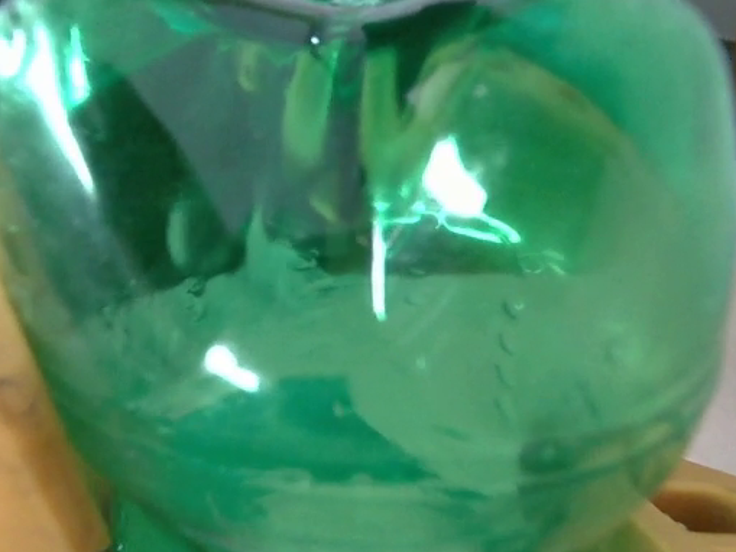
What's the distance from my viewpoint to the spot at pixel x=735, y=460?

Roughly 45 cm.

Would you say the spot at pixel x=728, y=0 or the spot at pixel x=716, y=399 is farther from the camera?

The spot at pixel x=728, y=0.

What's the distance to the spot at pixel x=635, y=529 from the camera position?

Roughly 7 cm.

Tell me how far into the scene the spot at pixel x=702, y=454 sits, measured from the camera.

Roughly 46 cm.

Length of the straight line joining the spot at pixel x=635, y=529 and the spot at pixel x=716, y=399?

Roughly 50 cm.

